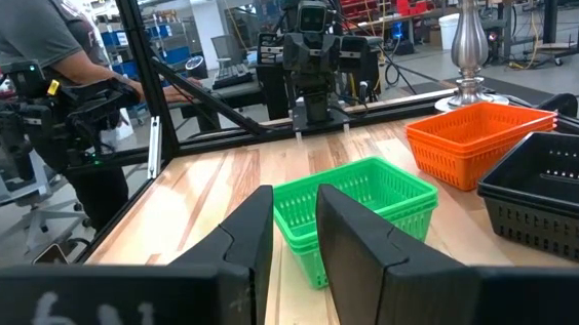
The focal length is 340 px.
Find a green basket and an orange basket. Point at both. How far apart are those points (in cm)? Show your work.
Green basket: at (390, 192), depth ~ 39.3 cm
Orange basket: at (477, 126), depth ~ 53.7 cm
Gap in the image plane ~ 21.5 cm
Depth gap = 53.7 - 39.3 = 14.4 cm
Distance = sqrt(gap in the image plane**2 + depth gap**2) = sqrt(21.5**2 + 14.4**2) = 25.9 cm
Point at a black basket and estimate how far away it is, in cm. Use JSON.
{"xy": [545, 165], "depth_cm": 40.7}
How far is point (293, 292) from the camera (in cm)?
33.2
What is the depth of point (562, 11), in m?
4.226
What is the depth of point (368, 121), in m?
0.788
